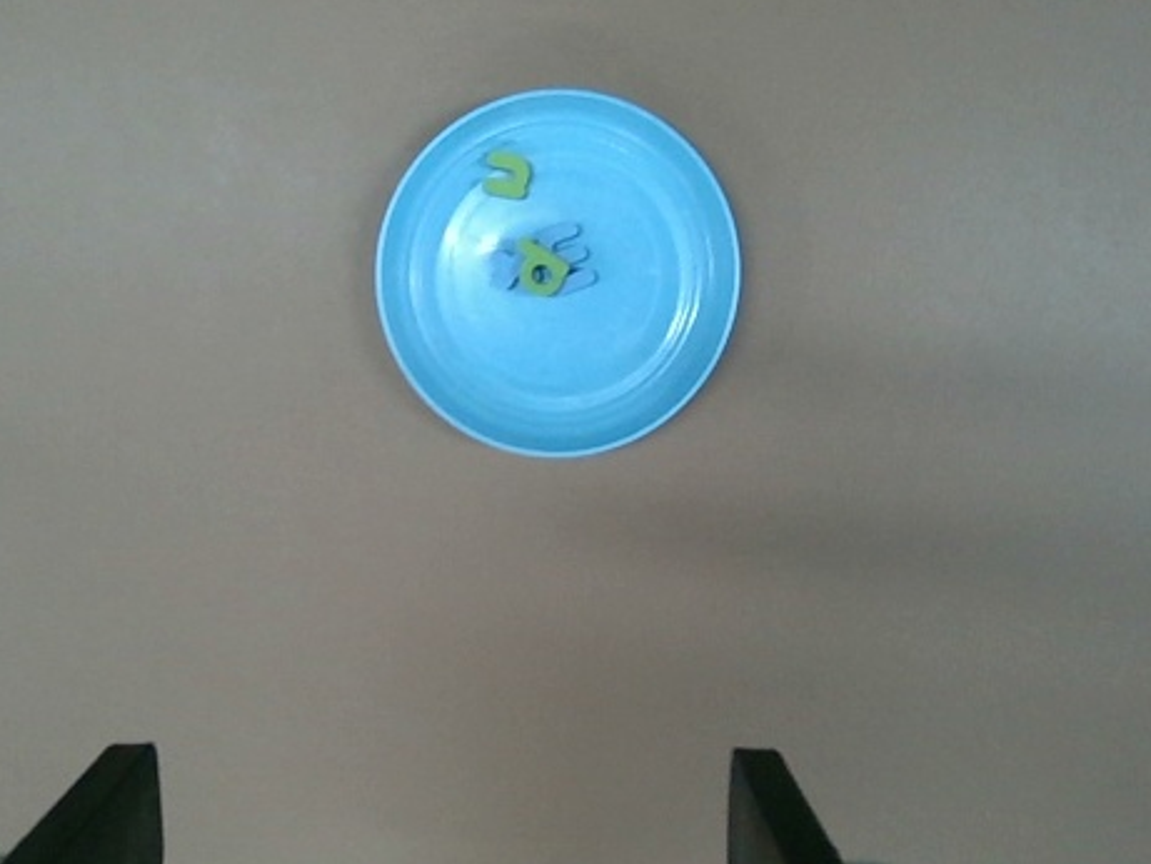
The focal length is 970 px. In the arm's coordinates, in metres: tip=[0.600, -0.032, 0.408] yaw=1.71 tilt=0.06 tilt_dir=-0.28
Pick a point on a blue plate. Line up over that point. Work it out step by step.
Blue plate: at (560, 258)
Going straight down, the gripper lands at: (504, 449)
Error right in the image ≈ 0.032 m
Error up in the image ≈ 0.107 m
Image right, in the arm's axes = (cos(yaw), sin(yaw)) = (cos(1.71), sin(1.71)) = (-0.139, 0.990)
Image up, in the arm's axes = (-sin(yaw), cos(yaw)) = (-0.990, -0.139)
Move = error right * image right + error up * image up = 0.032 * (-0.139, 0.990) + 0.107 * (-0.990, -0.139) = (-0.110, 0.017) m
New position = tip + move = (0.600, -0.032) + (-0.110, 0.017) = (0.490, -0.015) m
Distance to move = sqrt((-0.110)^2 + 0.017^2) = 0.111 m
Lined up already (within 0.02 m)? 0.111 >= 0.02, so no
